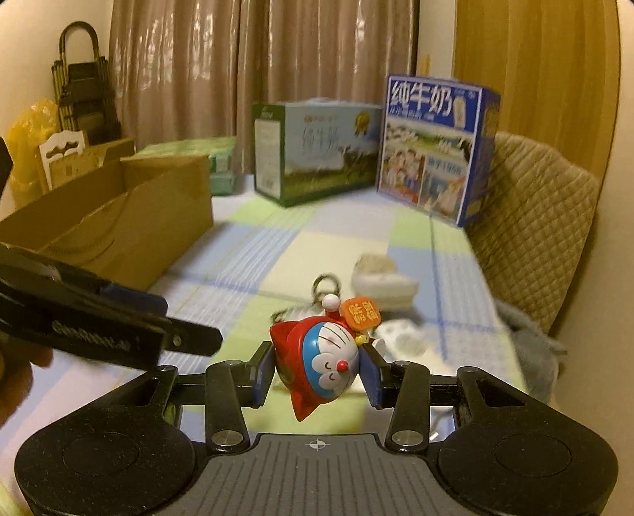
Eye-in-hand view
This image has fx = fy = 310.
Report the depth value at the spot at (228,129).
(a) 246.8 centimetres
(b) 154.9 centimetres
b
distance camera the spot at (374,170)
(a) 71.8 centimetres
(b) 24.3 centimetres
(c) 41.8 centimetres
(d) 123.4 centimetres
a
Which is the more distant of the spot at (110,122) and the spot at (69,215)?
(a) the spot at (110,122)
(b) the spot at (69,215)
a
